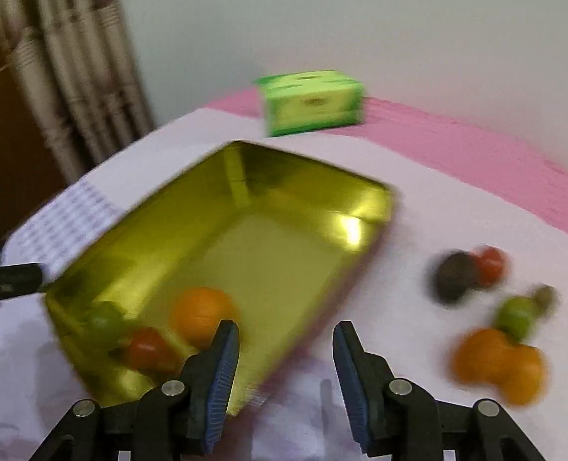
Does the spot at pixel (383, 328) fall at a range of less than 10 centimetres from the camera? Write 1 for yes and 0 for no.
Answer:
0
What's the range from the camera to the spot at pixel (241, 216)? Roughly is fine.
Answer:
Roughly 28 centimetres.
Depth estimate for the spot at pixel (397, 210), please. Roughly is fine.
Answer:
Roughly 27 centimetres.
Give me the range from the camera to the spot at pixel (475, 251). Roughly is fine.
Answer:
Roughly 22 centimetres.
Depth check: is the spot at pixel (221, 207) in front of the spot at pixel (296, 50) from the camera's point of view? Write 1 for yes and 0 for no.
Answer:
1
